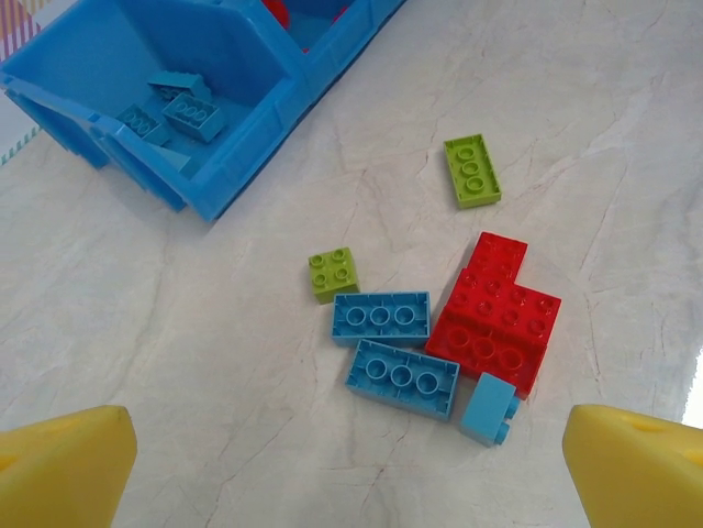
Input: Less than 0.2m from the camera: is that where the point at (674, 204) is? Format: JSON
Output: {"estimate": false}
Input: Work out how far the small light blue brick near (488, 408) is from the camera's viewpoint. I need it in metres. Roughly is fine. Format: JSON
Output: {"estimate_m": 0.23}
Input: how much further back is the lime square near (332, 273) compared to the red block near (497, 319)
I need it in metres. Roughly is fine. Format: JSON
Output: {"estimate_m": 0.04}
Input: What is the depth value of the point at (659, 278)? I need it in metres. Roughly is fine. Format: JSON
Output: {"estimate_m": 0.27}
Input: how far away is the lime bar near (472, 171) from the camera in this shot
I need it in metres. Roughly is fine. Format: JSON
Output: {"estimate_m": 0.34}
Input: farther from camera: the point at (442, 68) than the point at (301, 289)? Format: JSON
Output: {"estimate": true}
